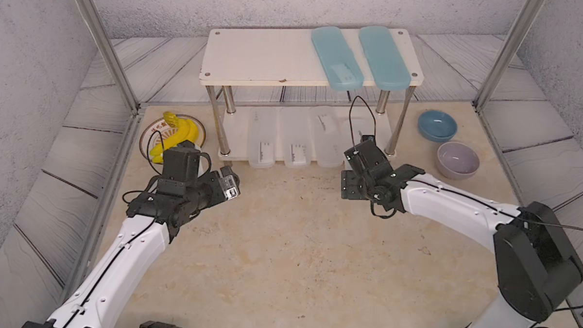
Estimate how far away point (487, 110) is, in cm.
125.0
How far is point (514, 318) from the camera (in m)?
0.530
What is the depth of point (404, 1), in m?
1.002
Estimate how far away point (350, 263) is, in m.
0.891
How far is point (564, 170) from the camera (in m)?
0.904
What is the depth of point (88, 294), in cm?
44.4
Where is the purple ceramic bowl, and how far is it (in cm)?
(457, 161), 105.1 cm
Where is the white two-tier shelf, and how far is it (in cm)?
(273, 102), 127.2 cm
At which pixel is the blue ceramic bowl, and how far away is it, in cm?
(436, 125), 114.8 cm
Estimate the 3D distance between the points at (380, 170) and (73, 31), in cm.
84.3
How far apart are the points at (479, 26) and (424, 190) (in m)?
0.685
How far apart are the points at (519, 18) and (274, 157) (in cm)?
78.4
